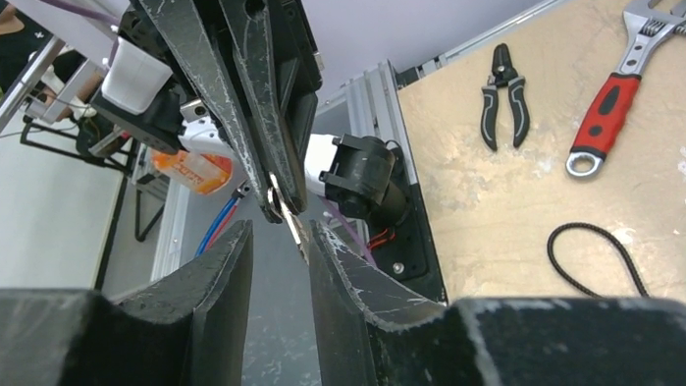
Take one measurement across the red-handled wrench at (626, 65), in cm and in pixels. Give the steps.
Physical size: about 19.7 cm
Edge pixels: (569, 154), (661, 12)
Size in the image = sqrt((661 - 569)^2 + (154 - 12)^2) = 169 px
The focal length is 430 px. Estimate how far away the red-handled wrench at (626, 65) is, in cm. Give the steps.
Distance from the camera = focal length * physical size / size in the image = 430 * 19.7 / 169 = 50.1 cm
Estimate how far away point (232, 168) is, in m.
0.88
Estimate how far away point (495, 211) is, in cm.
50.4
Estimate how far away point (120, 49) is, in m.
0.39
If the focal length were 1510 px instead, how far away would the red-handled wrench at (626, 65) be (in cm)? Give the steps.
Distance from the camera = focal length * physical size / size in the image = 1510 * 19.7 / 169 = 176.0 cm
